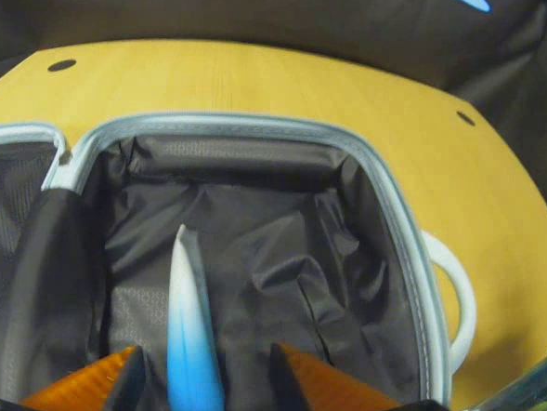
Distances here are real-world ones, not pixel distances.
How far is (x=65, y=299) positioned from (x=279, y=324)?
139mm

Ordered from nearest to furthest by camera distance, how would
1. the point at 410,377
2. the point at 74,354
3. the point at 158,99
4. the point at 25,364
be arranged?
the point at 25,364 → the point at 74,354 → the point at 410,377 → the point at 158,99

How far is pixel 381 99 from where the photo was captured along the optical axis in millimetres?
484

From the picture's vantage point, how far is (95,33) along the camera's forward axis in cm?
41.9

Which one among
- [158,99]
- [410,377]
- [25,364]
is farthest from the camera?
[158,99]

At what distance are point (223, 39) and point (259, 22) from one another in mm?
83

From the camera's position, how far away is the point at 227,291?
0.195 m

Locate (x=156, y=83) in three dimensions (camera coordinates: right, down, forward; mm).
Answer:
(-156, -204, 371)

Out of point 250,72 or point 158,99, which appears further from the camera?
point 250,72

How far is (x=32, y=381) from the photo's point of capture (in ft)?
0.262

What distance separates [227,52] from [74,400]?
1.880 ft

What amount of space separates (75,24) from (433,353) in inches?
28.97

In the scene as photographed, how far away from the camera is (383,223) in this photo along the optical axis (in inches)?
8.28

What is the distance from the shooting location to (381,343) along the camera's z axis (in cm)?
17.6

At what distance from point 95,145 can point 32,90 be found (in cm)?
32.9

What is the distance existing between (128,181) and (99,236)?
60mm

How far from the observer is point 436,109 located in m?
0.549

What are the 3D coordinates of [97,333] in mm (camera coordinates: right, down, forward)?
(-106, 90, 144)

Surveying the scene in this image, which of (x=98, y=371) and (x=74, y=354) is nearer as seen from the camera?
(x=98, y=371)

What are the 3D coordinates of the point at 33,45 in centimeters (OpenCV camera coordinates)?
(-46.6, -41.7, 38.5)

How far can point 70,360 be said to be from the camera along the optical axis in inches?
4.41

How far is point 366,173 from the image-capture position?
230mm

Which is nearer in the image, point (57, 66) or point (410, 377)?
point (410, 377)
